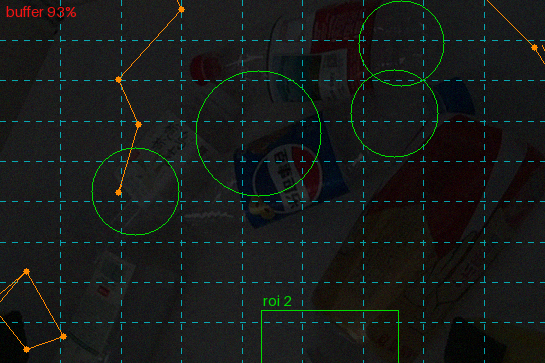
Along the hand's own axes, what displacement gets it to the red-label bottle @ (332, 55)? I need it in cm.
right by 7.4 cm, then up by 0.9 cm, then forward by 27.3 cm

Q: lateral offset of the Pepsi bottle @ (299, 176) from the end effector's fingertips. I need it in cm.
right by 4.5 cm

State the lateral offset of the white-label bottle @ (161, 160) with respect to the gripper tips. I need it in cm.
left by 6.5 cm

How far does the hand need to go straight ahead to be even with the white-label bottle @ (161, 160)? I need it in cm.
27.9 cm

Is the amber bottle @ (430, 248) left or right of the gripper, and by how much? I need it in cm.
right by 10.1 cm

